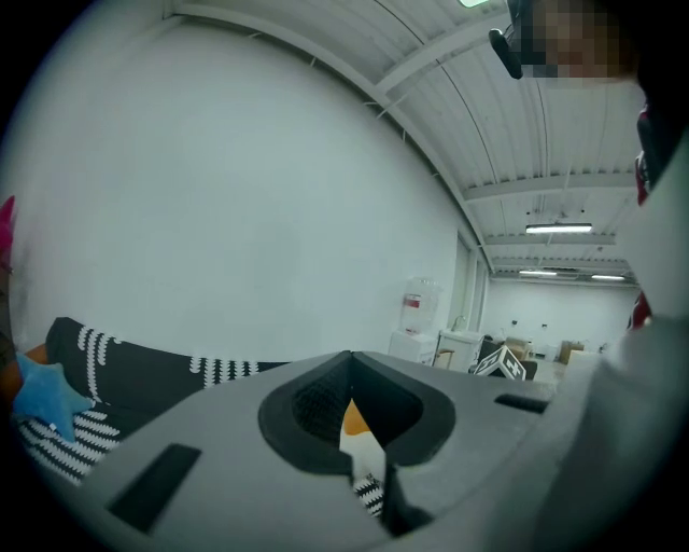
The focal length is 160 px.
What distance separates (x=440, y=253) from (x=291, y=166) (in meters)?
1.802

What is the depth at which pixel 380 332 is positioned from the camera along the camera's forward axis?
1.184 metres

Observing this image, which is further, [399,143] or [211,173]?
[399,143]

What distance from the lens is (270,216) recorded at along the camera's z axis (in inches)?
27.58

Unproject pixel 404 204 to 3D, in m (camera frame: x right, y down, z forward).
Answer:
(0.497, -0.600, 1.314)

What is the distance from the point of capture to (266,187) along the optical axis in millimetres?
676

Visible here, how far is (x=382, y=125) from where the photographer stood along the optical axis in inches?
45.56

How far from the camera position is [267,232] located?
0.696m

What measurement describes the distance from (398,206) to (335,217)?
0.655m

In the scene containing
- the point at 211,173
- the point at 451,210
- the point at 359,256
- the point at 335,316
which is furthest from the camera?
the point at 451,210

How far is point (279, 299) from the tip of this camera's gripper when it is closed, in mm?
717

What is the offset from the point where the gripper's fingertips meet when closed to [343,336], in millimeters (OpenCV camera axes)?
(-29, 348, 870)

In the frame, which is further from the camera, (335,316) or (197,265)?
(335,316)

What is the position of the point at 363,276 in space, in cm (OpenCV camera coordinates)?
(10.5, 2.3, 105.5)

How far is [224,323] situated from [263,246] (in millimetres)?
388

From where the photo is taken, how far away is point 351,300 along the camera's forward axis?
3.294ft

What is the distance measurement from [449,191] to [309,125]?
2159 millimetres

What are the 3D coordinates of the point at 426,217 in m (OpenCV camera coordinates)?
(0.839, -0.589, 1.566)

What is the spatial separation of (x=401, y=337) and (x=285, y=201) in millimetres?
1221

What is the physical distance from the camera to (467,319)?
2973mm

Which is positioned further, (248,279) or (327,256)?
(327,256)

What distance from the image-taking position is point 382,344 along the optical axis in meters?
1.207

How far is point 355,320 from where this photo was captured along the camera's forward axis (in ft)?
3.380

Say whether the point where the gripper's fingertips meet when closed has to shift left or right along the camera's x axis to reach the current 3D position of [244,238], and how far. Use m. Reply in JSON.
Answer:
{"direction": "left", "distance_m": 0.458}

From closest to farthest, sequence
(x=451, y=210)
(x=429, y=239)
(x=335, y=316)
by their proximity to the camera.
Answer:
(x=335, y=316) → (x=429, y=239) → (x=451, y=210)

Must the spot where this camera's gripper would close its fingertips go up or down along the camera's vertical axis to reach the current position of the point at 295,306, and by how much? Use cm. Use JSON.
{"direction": "down", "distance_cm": 11.7}

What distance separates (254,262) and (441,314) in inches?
84.21
